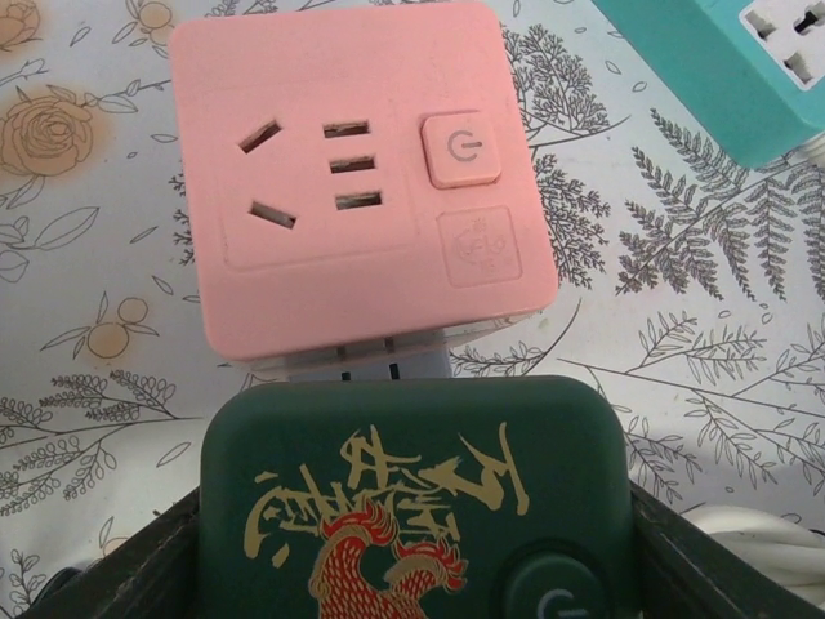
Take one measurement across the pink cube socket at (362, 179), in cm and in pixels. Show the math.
Physical size ≈ 5.8 cm
Opposite edges: (189, 203), (528, 157)
Size in the image = sqrt((528 - 189)^2 + (203 - 157)^2) = 342 px
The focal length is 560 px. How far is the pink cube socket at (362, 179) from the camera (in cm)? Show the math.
Depth = focal length * physical size / size in the image = 560 * 5.8 / 342 = 9.5 cm
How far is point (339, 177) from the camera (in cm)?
9.3
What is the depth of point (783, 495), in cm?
18.7
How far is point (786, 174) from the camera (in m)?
0.209
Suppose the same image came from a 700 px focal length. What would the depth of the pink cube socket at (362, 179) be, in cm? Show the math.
Depth = focal length * physical size / size in the image = 700 * 5.8 / 342 = 11.9 cm
